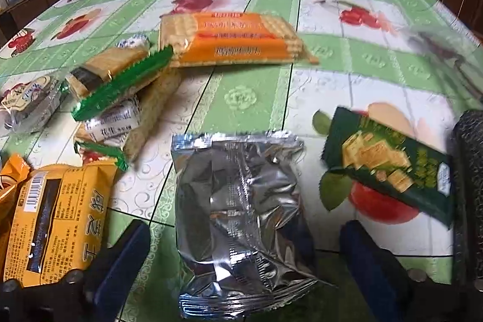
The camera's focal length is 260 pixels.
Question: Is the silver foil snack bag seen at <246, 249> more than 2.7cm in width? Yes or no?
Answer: yes

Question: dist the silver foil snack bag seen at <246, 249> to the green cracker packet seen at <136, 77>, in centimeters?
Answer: 9.7cm

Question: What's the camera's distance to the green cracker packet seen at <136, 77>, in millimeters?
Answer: 120mm

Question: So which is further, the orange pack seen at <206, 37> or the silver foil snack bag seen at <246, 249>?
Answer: the orange pack

